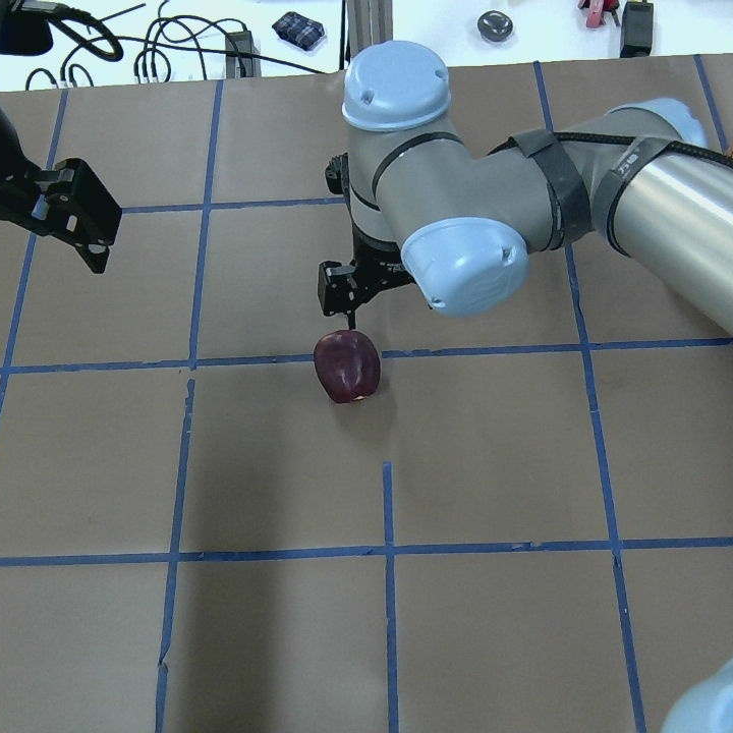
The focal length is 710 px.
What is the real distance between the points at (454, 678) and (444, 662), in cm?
1.8
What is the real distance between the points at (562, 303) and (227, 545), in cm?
50.2
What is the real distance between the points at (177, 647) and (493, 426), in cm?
42.5
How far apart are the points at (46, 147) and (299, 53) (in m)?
0.446
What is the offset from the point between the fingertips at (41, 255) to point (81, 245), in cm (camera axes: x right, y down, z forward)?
4.8, 0.1, -4.5
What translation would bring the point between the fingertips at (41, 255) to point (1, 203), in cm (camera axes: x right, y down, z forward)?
1.7, -1.8, -8.9
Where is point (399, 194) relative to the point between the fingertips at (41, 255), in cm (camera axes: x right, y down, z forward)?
26.4, -3.5, -4.0
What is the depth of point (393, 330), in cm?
89.6
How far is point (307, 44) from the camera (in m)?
1.212
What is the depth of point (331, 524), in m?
0.800
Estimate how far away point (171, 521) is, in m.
0.810
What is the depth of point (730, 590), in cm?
74.9
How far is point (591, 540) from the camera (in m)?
0.777
